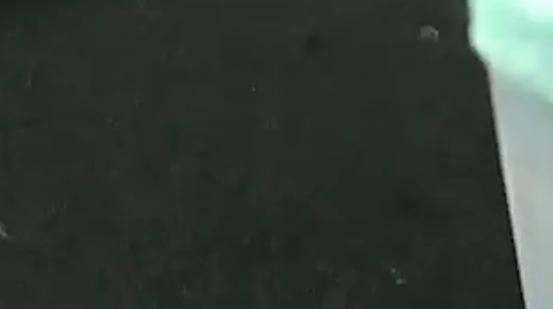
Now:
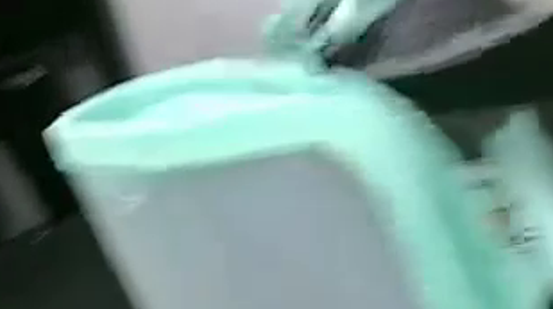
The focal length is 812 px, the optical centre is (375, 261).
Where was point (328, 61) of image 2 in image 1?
out of view
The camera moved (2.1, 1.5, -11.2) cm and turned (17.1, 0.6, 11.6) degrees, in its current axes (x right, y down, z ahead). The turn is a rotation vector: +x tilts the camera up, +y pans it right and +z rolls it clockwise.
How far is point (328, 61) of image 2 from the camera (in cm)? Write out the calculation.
In image 1: out of view, so can't triangulate
Depth by eye ≈ 17.3 cm
